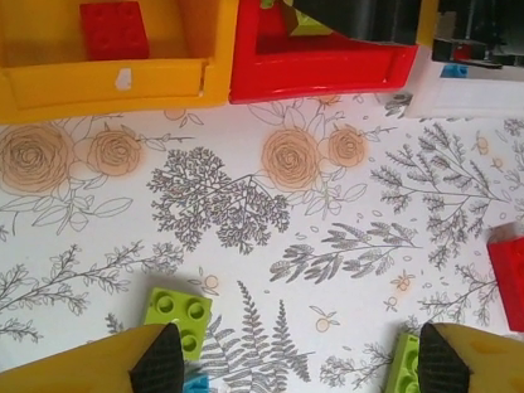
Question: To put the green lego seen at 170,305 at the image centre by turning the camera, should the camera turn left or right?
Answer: left

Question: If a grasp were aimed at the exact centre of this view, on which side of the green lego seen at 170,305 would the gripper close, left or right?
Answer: right

